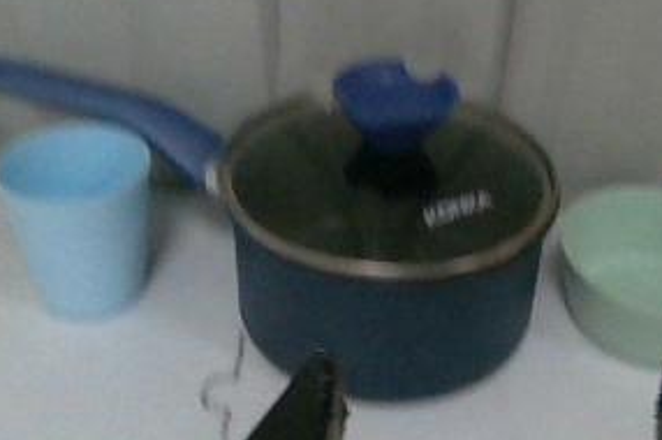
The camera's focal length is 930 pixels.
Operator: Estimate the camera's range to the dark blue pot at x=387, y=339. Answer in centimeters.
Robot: 42.0
